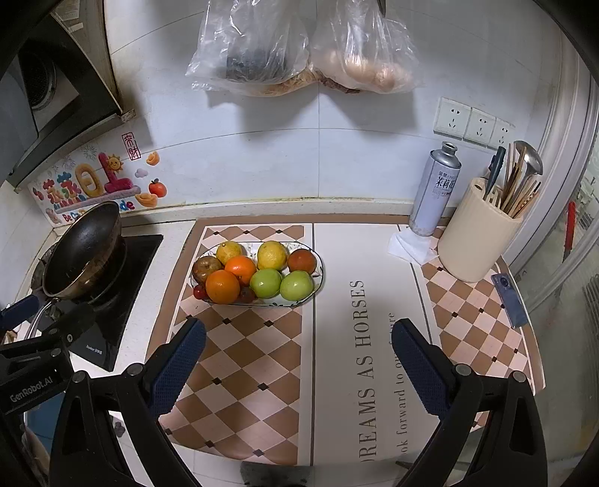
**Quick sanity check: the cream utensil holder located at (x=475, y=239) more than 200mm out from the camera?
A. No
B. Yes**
B

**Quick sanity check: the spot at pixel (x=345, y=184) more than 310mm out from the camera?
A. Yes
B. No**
A

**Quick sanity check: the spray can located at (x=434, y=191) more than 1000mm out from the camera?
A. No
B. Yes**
A

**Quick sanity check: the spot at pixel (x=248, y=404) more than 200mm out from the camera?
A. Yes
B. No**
A

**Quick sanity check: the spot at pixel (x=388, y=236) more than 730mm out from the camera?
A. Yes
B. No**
B

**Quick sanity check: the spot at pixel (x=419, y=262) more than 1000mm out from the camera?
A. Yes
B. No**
B

